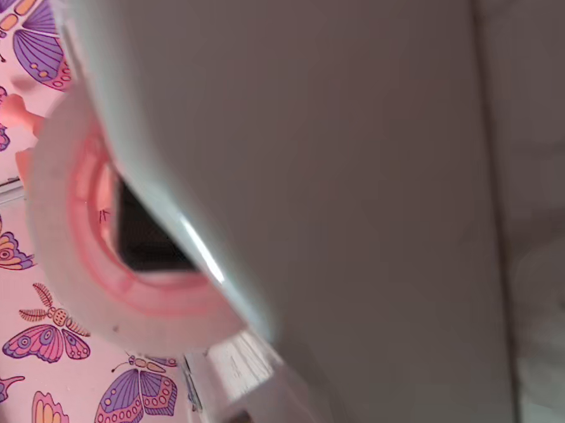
**Question:** what's the real distance the surface at column 220, row 74 to the surface at column 88, row 238
[cm]
**Answer:** About 3.2 cm.

**Question:** In terms of depth, which comes first from the camera: the surface at column 220, row 74 or the surface at column 542, row 370?
**Answer:** The surface at column 220, row 74.

**Question:** So how far away from us is the surface at column 94, row 174 in this picture? [cm]
**Answer:** About 6.2 cm.

**Question:** How far is the surface at column 432, row 281 from where the picture was taken? [cm]
**Answer:** About 6.8 cm.

**Question:** nearer the camera? the surface at column 88, row 238 or the surface at column 14, row 221
**Answer:** The surface at column 88, row 238.

**Question:** Tell me the distance from the camera to the surface at column 213, row 80. [cm]
**Answer:** About 5.1 cm.

**Question:** Not the pixel distance, the real one: how far is the surface at column 94, row 174 from the surface at column 432, row 281? [cm]
**Answer:** About 5.3 cm.

